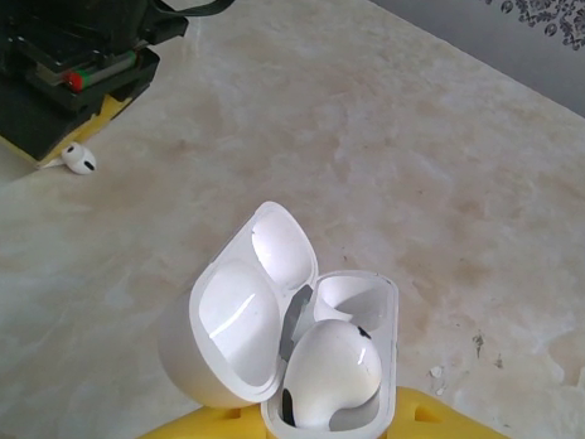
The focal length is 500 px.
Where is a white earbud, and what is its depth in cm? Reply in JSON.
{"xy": [333, 374], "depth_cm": 7.4}
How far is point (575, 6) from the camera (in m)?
0.568
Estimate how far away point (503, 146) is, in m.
0.459
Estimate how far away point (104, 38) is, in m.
0.218
